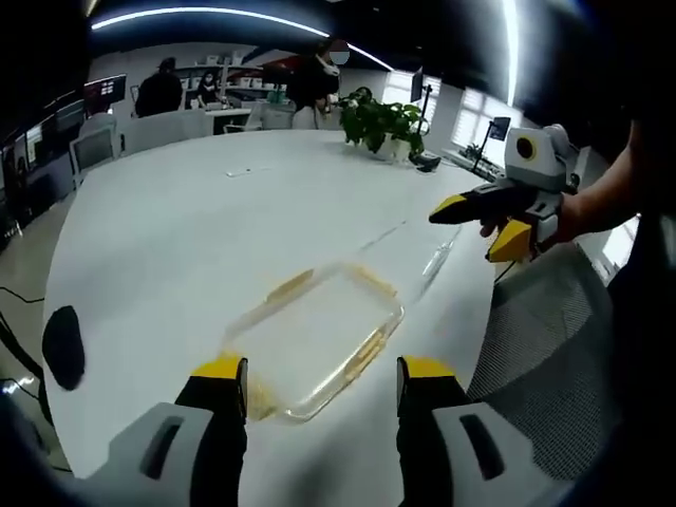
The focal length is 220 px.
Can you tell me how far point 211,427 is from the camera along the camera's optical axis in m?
0.05

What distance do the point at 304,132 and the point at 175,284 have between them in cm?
117.3

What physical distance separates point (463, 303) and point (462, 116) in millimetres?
5822

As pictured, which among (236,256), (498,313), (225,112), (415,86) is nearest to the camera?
(236,256)

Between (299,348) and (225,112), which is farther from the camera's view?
(225,112)

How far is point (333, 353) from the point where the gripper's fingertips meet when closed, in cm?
7.4

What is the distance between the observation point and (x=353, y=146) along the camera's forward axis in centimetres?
98.3

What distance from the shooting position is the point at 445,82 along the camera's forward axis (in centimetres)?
376.9

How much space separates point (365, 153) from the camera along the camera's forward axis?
2.949ft

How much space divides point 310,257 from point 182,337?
7.16 inches

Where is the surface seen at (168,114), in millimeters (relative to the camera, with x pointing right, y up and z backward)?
(-720, 617, -634)

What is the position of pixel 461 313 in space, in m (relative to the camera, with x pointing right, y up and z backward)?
(0.171, -0.077, -0.255)

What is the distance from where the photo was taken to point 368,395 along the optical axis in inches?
6.27

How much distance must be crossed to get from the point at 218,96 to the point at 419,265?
486.3 cm

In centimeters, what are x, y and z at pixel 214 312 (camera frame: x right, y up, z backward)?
(-11.6, -5.6, -19.5)

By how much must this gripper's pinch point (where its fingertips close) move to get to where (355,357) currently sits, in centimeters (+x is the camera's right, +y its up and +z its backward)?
(2.3, -4.2, -6.3)

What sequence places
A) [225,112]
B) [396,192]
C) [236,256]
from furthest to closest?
[225,112] > [396,192] > [236,256]

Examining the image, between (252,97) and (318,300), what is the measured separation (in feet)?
16.92

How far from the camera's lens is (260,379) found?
0.15 metres

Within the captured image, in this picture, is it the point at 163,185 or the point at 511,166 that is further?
the point at 163,185

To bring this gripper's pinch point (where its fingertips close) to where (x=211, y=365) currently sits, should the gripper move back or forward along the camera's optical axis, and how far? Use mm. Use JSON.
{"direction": "back", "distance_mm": 39}

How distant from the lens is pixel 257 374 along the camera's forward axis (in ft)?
0.52

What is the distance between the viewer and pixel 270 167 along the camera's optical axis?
54.7 centimetres

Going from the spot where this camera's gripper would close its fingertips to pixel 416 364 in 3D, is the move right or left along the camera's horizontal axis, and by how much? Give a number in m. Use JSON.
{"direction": "right", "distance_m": 0.045}

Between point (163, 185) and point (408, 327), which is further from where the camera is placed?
point (163, 185)

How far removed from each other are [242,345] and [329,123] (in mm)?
1486

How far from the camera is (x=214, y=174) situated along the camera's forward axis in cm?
46.5
